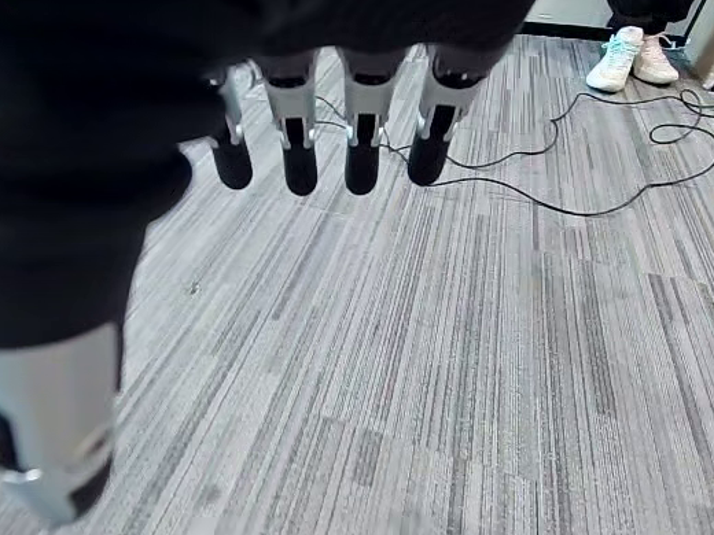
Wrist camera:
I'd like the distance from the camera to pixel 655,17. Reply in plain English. 1349 mm from the camera.
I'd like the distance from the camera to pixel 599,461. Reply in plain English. 573 mm from the camera.
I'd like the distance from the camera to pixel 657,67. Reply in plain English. 1413 mm from the camera.
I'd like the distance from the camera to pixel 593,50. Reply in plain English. 1604 mm from the camera.
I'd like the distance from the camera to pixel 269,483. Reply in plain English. 528 mm from the camera.
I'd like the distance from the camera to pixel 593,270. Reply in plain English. 824 mm from the camera.
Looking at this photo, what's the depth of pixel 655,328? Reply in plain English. 736 mm.
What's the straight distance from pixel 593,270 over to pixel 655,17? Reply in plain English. Estimated: 1054 mm.
